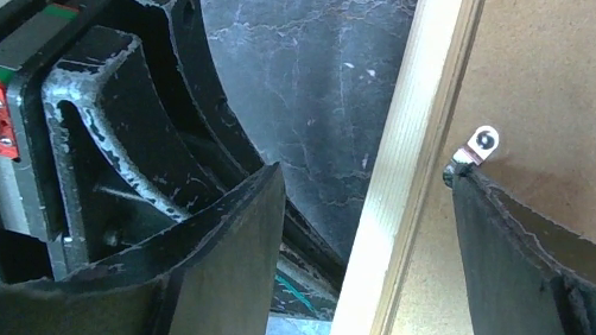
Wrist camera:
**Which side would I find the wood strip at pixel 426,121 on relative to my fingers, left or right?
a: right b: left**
a

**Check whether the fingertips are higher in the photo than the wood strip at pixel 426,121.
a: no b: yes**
a

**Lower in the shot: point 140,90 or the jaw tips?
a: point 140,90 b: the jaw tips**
b

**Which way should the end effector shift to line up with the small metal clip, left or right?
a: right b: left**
a

